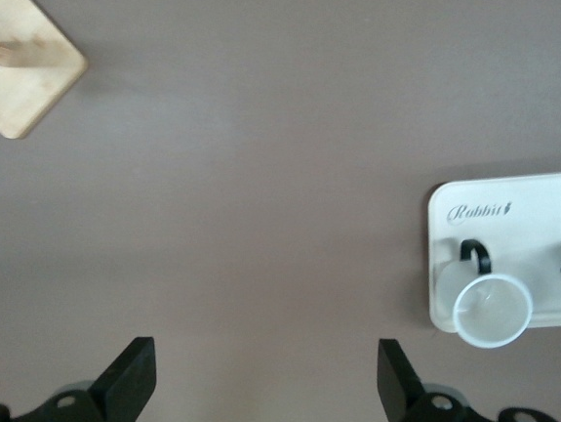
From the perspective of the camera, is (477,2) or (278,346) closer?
(477,2)

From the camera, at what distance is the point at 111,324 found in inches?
23.18

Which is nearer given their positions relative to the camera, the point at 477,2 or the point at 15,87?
the point at 477,2

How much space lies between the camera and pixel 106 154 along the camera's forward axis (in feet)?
1.77

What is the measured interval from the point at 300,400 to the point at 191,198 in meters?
0.36

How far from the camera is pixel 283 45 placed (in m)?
0.50

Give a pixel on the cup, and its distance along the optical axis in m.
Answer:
(490, 309), 0.526 m

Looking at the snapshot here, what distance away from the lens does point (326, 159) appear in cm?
52.3

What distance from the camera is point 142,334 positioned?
588 mm

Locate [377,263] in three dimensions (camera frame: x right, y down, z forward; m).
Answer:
(0.140, 0.076, 0.544)

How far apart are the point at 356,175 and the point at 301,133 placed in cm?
9.5

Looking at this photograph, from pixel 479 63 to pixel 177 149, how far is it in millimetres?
422

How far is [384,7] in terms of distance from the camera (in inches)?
19.02

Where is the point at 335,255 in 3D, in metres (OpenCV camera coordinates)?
(0.079, 0.064, 0.546)

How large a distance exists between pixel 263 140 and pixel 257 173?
47mm

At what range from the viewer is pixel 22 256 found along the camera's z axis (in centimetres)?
57.8

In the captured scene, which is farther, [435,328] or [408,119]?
[435,328]

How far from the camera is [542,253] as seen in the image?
1.721ft
